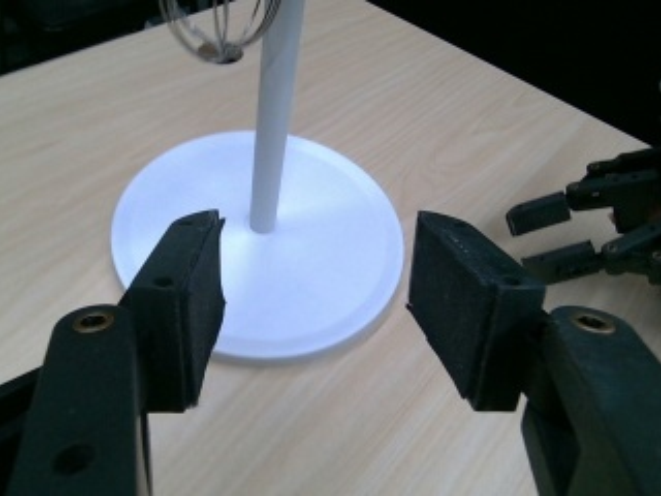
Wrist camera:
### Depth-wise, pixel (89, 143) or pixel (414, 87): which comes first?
pixel (89, 143)

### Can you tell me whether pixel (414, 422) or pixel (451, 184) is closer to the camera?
pixel (414, 422)

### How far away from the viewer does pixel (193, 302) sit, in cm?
about 8 cm

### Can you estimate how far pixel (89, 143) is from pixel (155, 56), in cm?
about 15 cm

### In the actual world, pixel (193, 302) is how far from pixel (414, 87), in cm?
about 47 cm

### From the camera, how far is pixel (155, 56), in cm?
about 45 cm

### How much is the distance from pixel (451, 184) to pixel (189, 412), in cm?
about 29 cm

